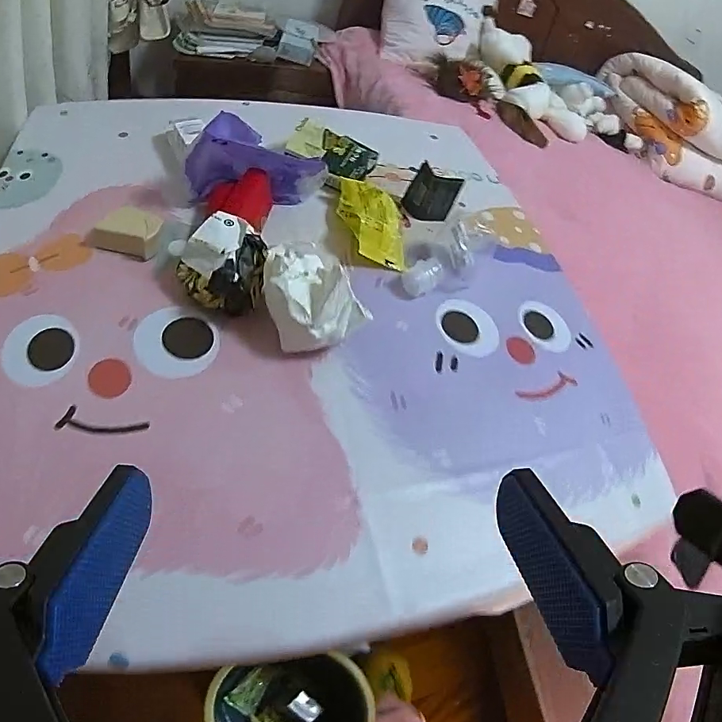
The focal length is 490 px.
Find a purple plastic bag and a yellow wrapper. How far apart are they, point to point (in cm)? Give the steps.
Purple plastic bag: pixel (229, 148), depth ≈ 52.7 cm
Yellow wrapper: pixel (370, 213), depth ≈ 57.4 cm
Offset across the image ≈ 18.0 cm
Depth offset = 57.4 - 52.7 = 4.7 cm
Distance = √(offset across the image² + depth offset²) = √(18.0² + 4.7²) = 18.6 cm
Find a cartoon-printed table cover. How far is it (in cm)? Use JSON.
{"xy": [326, 492], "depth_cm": 39.6}
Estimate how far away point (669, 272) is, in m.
1.135
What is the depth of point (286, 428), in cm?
42.6
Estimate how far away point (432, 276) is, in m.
0.548
